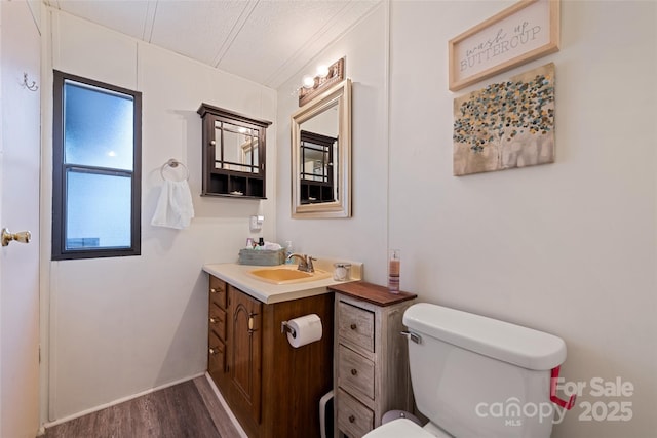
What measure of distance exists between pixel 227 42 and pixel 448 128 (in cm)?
164

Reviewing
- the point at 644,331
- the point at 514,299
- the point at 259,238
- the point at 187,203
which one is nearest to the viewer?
the point at 644,331

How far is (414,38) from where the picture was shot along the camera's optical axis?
1.39 meters

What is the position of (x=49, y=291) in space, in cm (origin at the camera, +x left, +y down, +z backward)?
(165, 43, -159)

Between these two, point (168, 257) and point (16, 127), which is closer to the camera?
point (16, 127)

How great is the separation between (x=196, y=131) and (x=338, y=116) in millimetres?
1148

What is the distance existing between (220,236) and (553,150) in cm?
215

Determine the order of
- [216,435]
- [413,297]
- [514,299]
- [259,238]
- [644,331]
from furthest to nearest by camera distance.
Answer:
[259,238] > [216,435] > [413,297] > [514,299] > [644,331]

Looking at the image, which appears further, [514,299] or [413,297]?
[413,297]

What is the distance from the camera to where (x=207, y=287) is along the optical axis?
2.17m

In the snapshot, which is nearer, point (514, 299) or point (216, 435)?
point (514, 299)

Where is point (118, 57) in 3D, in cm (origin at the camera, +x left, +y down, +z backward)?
(141, -108, -181)

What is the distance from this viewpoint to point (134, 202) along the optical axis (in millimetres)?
1863

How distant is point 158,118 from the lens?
1952mm

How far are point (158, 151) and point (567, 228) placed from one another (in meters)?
2.35

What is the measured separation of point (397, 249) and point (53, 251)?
202 centimetres

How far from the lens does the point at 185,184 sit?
1985 millimetres

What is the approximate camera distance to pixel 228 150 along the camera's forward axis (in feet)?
7.13

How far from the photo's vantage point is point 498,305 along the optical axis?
1084 mm

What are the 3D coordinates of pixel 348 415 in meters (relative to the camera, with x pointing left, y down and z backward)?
(-0.10, 0.97, -1.33)

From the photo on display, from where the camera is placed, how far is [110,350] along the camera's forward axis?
1.79m

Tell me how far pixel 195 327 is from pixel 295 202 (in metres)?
1.26

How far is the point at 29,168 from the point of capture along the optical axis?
1281 mm
